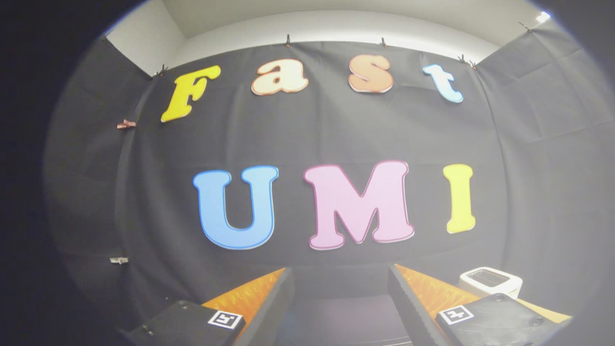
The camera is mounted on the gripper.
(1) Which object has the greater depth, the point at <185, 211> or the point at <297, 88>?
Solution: The point at <297, 88>
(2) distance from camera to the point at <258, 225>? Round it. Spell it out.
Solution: Sixty-two centimetres
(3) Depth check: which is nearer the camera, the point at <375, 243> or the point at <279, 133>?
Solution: The point at <375, 243>
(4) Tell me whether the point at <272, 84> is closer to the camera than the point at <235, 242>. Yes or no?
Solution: No
